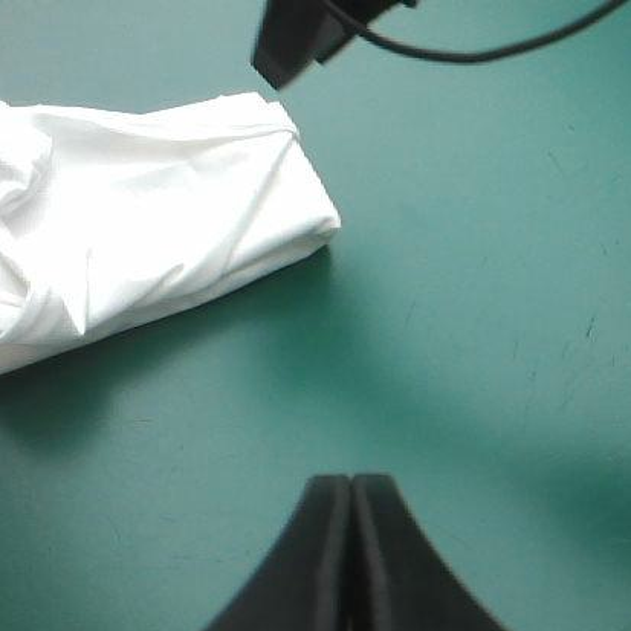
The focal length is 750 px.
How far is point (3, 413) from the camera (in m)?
0.40
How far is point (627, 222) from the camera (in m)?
0.53
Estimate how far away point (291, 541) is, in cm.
9.4
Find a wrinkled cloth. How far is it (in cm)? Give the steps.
Pixel: (34, 232)
Endpoints: (50, 106), (132, 326)
Span in pixels = sqrt((132 - 50)^2 + (326 - 106)^2) = 235 px
Physical span: about 12.7 cm
Distance from the camera = focal length * physical span / span in pixels = 750 * 12.7 / 235 = 40.5 cm
